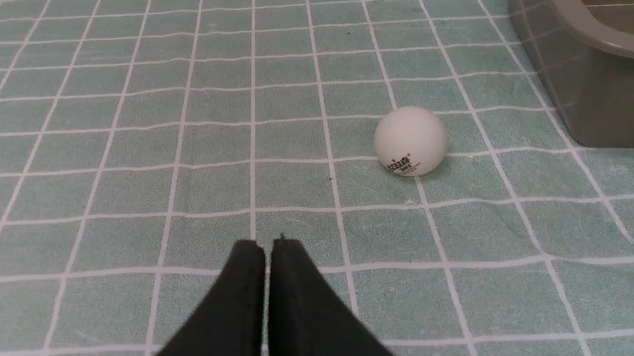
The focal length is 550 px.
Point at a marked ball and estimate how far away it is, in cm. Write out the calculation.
Pixel: (410, 140)
Edges: (374, 141), (448, 141)
Size in the image = 448 - 374 = 74 px
Physical size ≈ 4.0 cm
Depth = focal length × physical size / size in the image = 550 × 4.0 / 74 = 29.7 cm
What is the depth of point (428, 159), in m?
0.304
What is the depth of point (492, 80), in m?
0.383
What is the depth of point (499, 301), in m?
0.257
